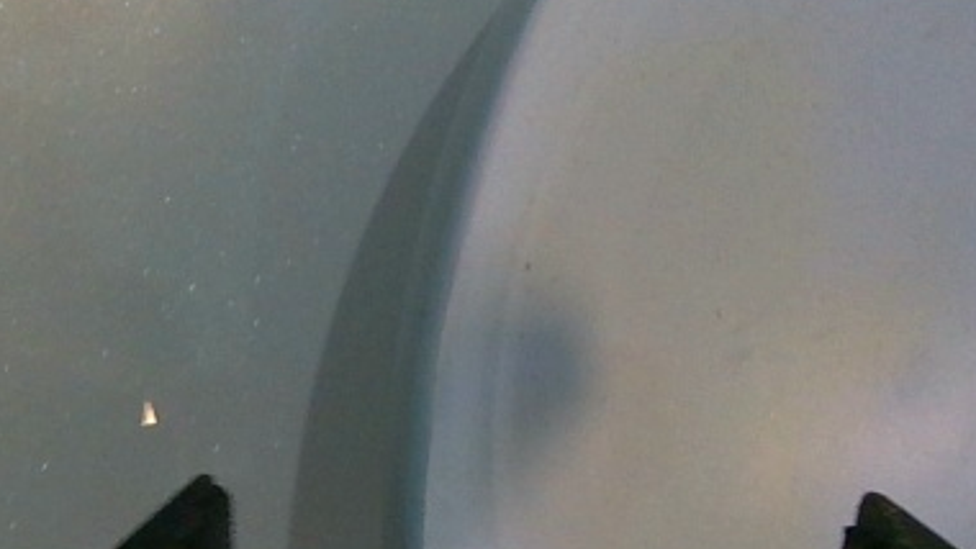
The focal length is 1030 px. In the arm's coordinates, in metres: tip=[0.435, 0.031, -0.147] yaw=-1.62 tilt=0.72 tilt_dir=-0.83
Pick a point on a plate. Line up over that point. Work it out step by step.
Plate: at (879, 242)
Going straight down, the gripper lands at: (449, 491)
Error right in the image ≈ 0.070 m
Error up in the image ≈ 0.029 m
Image right, in the arm's axes = (cos(yaw), sin(yaw)) = (cos(-1.62), sin(-1.62)) = (-0.049, -0.999)
Image up, in the arm's axes = (-sin(yaw), cos(yaw)) = (0.999, -0.049)
Move = error right × image right + error up × image up = 0.070 × (-0.049, -0.999) + 0.029 × (0.999, -0.049) = (0.026, -0.071) m
New position = tip + move = (0.435, 0.031) + (0.026, -0.071) = (0.461, -0.040) m
Distance to move = √(0.026² + (-0.071)²) = 0.076 m
Lined up before moving (within 0.02 m)? 0.076 ≥ 0.02, so no
